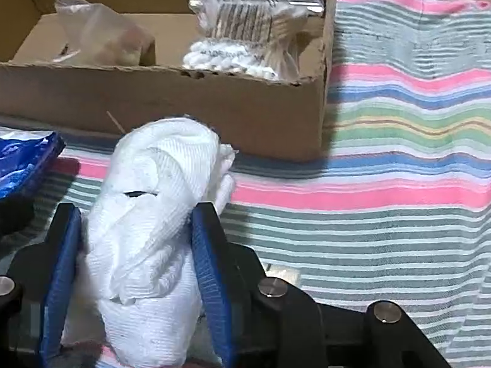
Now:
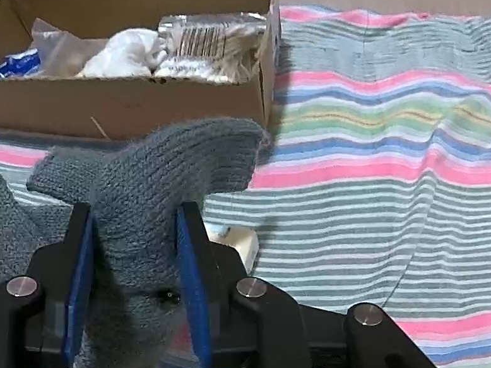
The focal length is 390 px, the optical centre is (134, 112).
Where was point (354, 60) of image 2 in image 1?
[411, 51]
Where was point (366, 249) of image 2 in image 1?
[427, 294]
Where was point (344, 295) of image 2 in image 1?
hidden
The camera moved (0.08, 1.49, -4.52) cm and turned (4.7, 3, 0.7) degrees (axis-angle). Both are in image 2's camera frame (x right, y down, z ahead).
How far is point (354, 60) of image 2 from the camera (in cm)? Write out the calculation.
Match in image 1: (411, 51)
Lens distortion: too large to triangulate
Estimated depth ≈ 26.5 cm
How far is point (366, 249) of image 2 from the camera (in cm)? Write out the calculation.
Match in image 1: (427, 294)
Lens distortion: too large to triangulate
Estimated depth ≈ 15.8 cm
